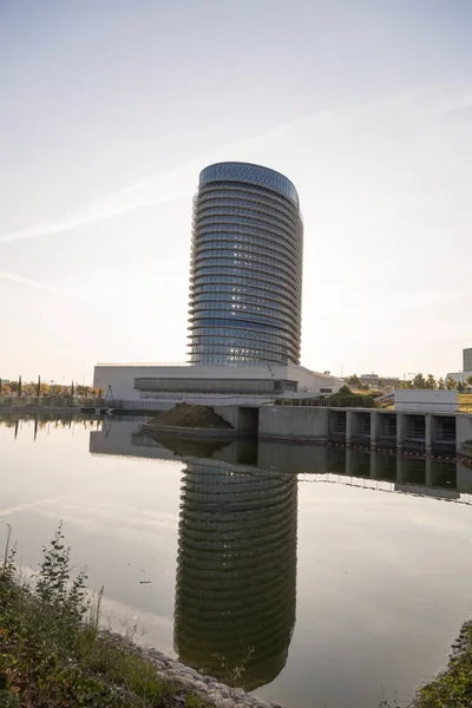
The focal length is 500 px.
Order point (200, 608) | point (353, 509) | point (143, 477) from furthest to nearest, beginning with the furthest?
point (143, 477), point (353, 509), point (200, 608)

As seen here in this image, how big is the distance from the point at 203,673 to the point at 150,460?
39.7m

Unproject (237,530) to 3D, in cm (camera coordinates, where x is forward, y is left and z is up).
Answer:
(2539, -9, -900)

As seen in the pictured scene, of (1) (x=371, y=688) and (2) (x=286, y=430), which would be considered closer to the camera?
(1) (x=371, y=688)

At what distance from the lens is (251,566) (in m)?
20.2

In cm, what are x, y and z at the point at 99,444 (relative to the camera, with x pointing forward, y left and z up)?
(6569, 1798, -1191)

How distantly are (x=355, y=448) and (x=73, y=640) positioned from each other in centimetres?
6084

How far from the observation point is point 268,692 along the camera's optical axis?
11.6 metres

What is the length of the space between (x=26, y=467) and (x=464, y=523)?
3440 cm

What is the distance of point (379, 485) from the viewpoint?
40.7 meters

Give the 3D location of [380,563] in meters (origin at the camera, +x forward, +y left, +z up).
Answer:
(20.73, -6.02, -8.72)

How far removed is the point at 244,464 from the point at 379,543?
2668cm

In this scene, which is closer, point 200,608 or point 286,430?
point 200,608

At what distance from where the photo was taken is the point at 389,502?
34062mm

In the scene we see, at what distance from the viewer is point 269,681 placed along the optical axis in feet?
39.6

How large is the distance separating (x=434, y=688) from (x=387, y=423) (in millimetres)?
63812

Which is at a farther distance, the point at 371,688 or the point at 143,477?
the point at 143,477

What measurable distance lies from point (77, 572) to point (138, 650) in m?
7.28

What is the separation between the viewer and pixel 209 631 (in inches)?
581

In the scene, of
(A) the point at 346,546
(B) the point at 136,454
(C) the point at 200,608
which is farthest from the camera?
(B) the point at 136,454

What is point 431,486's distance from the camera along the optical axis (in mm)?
40000

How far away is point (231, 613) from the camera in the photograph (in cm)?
1619

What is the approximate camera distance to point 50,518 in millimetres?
26484
